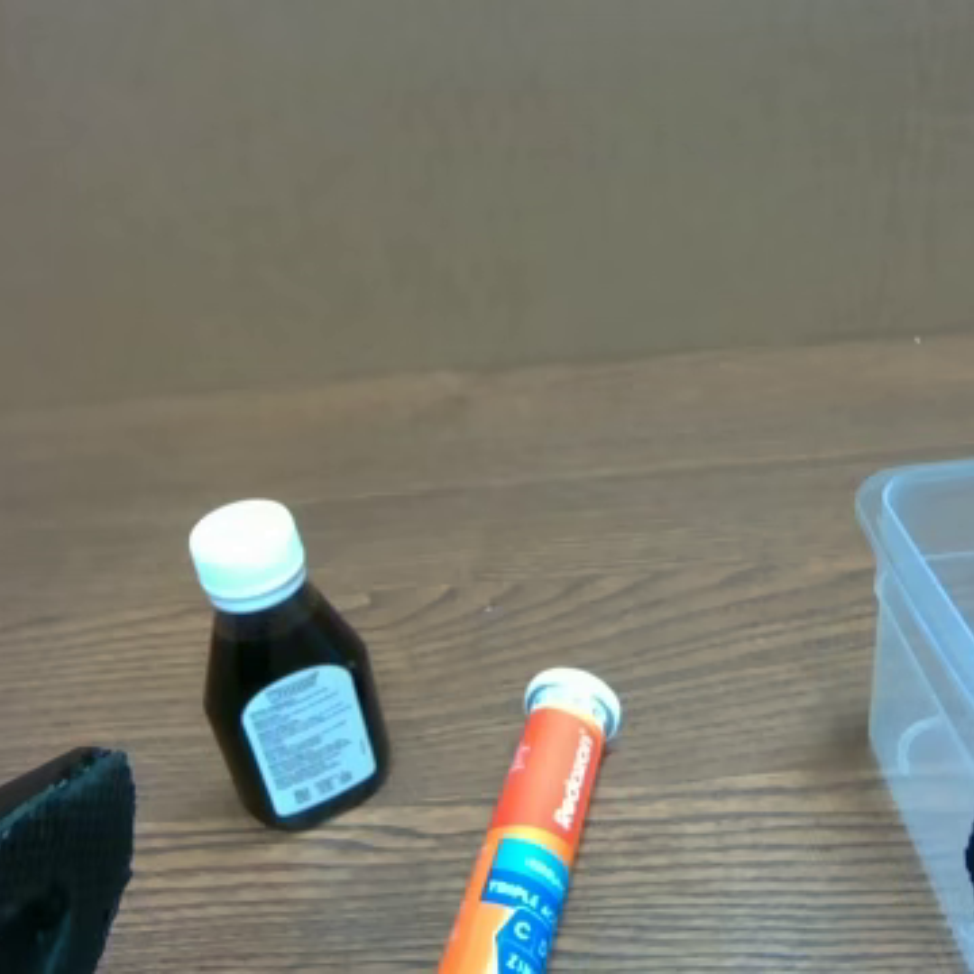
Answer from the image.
From the camera's spot, on which side of the white cap seen at column 250, row 555 should I tell someone to look for the orange tube, right or left?
Right
Would pulling the dark bottle seen at column 290, row 691 to the left bring it closer to the centre of the photo?
No
With the camera looking straight north, which compass direction, east or west, leads from the dark bottle seen at column 290, row 691 toward the orange tube?
East
If a scanner read this picture from top to bottom, which of the dark bottle seen at column 290, row 691 or the orange tube would get scanned first?
The dark bottle
Viewing the camera frame correctly, on which side of the gripper is the white cap seen at column 250, row 555, right or left?
Left
